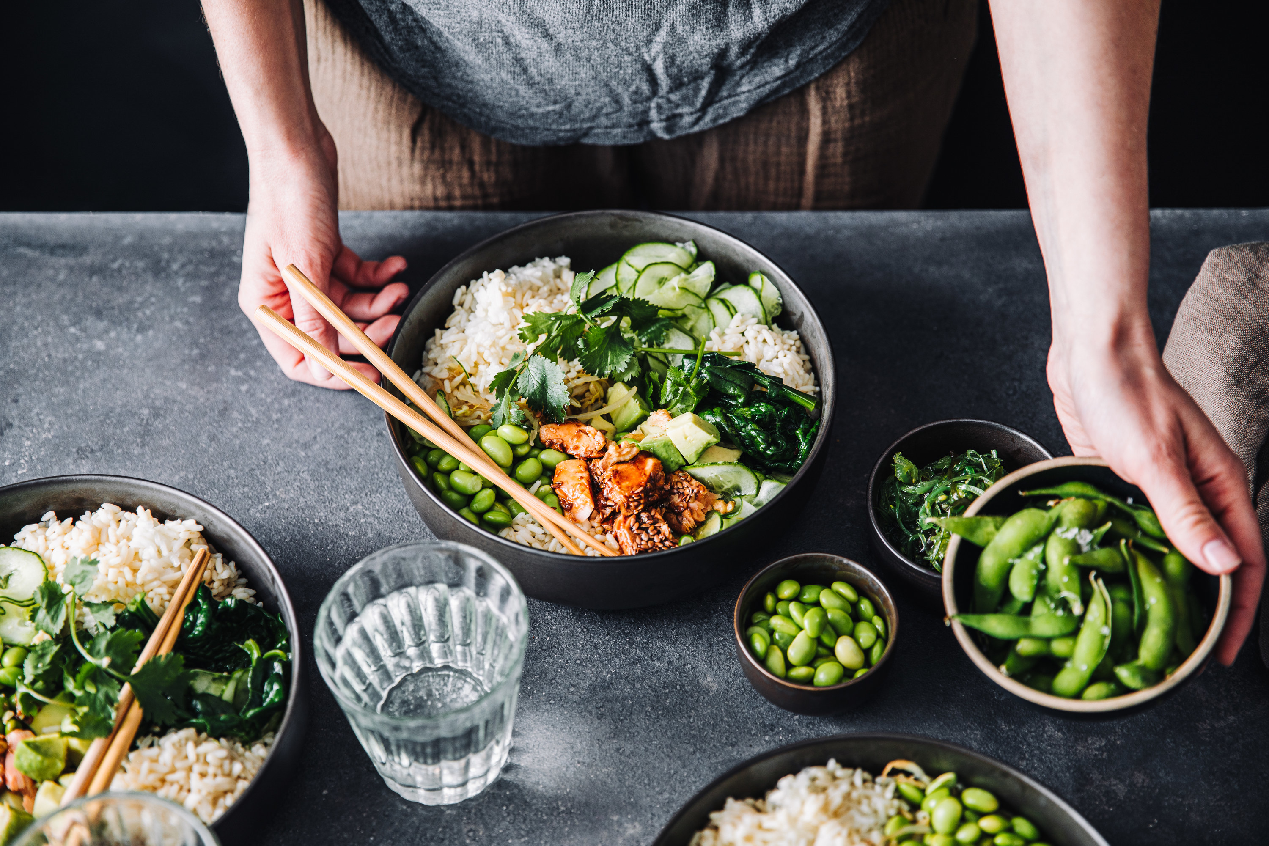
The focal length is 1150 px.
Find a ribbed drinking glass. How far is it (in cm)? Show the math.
Position in the image: (427, 665)
Edges: (409, 543), (447, 802)
Size in the image = √((447 − 409)² + (802 − 543)²) = 262 px
Physical size ≈ 11.9 cm
Distance = focal length × physical size / size in the image = 1150 × 11.9 / 262 = 52.2 cm
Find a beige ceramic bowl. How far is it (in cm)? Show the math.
Position in the image: (1012, 504)
Edges: (971, 506), (1187, 679)
Size in the image = √((1187 − 971)² + (679 − 506)²) = 277 px
Physical size ≈ 11.9 cm
Distance = focal length × physical size / size in the image = 1150 × 11.9 / 277 = 49.4 cm
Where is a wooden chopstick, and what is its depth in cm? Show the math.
Position in the image: (430, 432)
Edges: (258, 309), (613, 554)
Size in the image = √((613 − 258)² + (554 − 309)²) = 431 px
Physical size ≈ 21.6 cm
Distance = focal length × physical size / size in the image = 1150 × 21.6 / 431 = 57.6 cm
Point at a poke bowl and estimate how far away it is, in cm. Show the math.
Position in the image: (622, 401)
Edges: (390, 348), (824, 446)
Size in the image = √((824 − 390)² + (446 − 348)²) = 445 px
Physical size ≈ 24.0 cm
Distance = focal length × physical size / size in the image = 1150 × 24.0 / 445 = 62.0 cm
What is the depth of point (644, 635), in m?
0.569
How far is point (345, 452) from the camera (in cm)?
64.3
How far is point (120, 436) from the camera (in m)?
0.650
